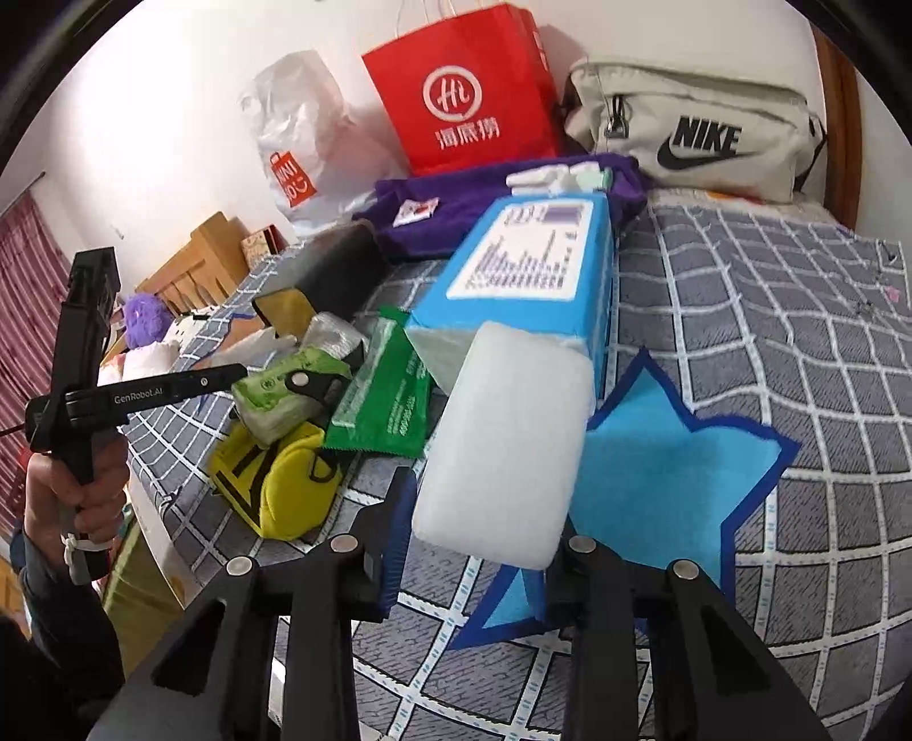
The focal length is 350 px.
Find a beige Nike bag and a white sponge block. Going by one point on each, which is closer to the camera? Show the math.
Beige Nike bag: pixel (695, 129), depth ≈ 25.2 cm
White sponge block: pixel (499, 479), depth ≈ 7.3 cm
Depths: 7.3 < 25.2
Answer: white sponge block
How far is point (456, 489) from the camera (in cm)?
7.2
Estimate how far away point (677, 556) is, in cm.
10.5
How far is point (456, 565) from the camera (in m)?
0.14
